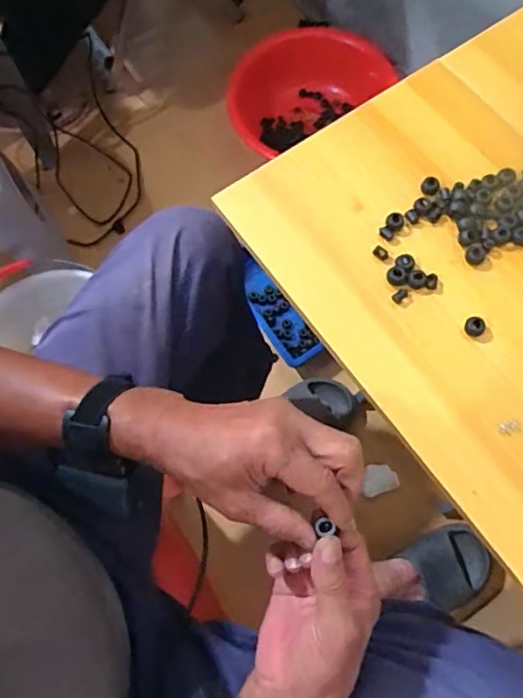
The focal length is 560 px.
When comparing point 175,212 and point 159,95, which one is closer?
point 175,212

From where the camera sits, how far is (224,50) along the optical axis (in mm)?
1165

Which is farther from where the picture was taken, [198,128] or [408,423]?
[198,128]

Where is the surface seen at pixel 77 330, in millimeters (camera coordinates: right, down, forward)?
(-178, -18, 538)

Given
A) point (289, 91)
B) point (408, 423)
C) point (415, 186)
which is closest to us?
point (408, 423)

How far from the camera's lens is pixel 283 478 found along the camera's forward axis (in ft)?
1.130

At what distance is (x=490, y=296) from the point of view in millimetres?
491

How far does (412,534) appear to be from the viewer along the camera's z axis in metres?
0.877

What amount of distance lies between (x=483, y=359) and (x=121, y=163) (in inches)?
35.73

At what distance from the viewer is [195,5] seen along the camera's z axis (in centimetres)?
117.3

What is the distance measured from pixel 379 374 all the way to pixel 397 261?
0.103 meters

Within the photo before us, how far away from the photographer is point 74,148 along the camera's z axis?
1111mm

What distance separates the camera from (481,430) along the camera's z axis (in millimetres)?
457

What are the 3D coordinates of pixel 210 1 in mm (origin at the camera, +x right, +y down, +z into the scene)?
(-108, -734, 1173)

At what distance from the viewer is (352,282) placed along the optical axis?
1.638 feet

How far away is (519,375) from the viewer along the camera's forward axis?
1.539 ft

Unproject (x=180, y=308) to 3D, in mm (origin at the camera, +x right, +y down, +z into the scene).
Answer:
(-80, -40, 546)

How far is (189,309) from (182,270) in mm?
43

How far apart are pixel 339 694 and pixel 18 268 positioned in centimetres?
72.9

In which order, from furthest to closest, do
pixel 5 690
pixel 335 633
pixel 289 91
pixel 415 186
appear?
pixel 289 91
pixel 415 186
pixel 335 633
pixel 5 690

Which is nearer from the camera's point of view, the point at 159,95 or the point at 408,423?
the point at 408,423

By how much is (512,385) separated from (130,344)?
34.7 centimetres

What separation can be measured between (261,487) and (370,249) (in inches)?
9.91
